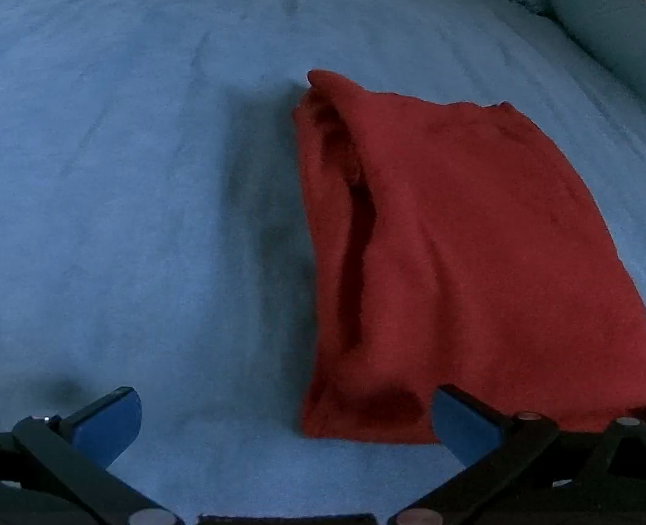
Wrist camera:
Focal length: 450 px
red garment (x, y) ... column 461, row 255
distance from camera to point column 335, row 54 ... 0.406 m
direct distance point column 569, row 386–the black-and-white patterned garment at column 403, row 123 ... not in frame
